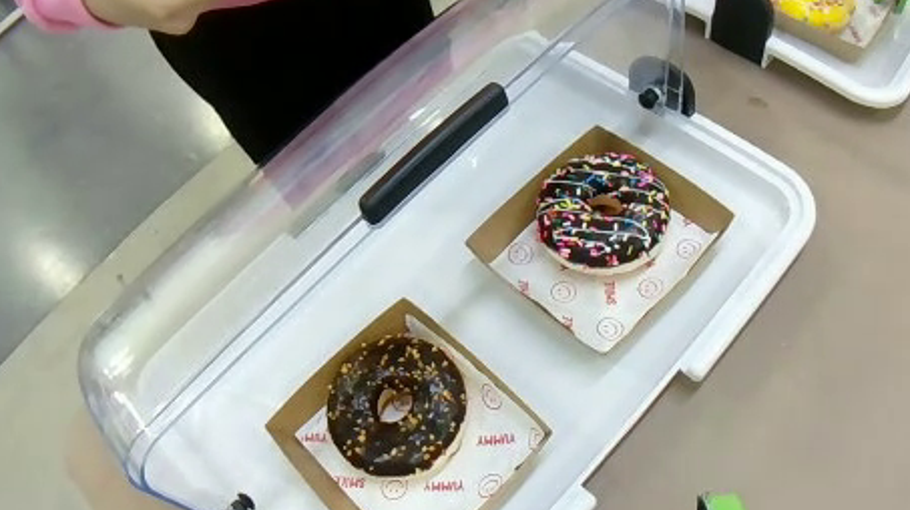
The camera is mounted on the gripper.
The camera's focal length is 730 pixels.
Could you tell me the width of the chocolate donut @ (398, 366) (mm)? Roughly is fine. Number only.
91

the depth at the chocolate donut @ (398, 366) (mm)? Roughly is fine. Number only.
467

